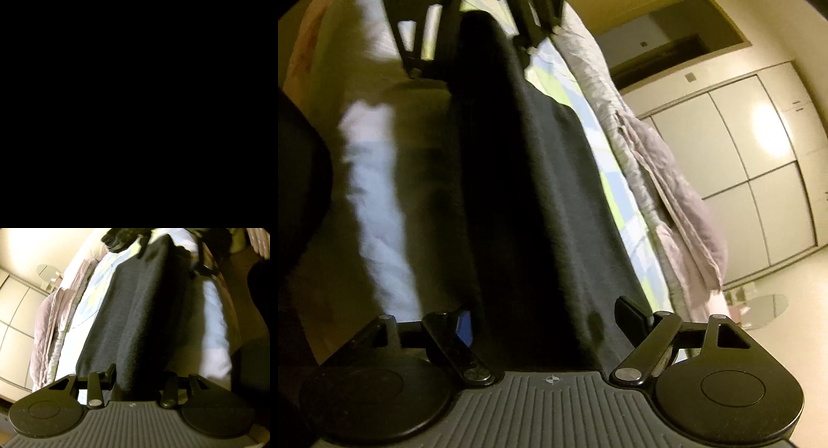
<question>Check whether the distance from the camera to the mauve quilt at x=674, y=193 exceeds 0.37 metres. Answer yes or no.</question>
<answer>Yes</answer>
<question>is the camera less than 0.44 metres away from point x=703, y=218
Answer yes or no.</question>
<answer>No</answer>
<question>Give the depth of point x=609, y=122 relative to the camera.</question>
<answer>0.80 metres</answer>
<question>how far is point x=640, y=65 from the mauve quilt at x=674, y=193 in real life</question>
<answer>2.59 metres</answer>
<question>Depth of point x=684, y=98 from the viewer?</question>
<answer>1.89 metres</answer>
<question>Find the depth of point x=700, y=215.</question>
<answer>0.77 metres</answer>
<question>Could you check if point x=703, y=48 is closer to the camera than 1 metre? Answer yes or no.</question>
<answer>No</answer>
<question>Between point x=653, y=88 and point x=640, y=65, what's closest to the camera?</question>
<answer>Point x=653, y=88</answer>
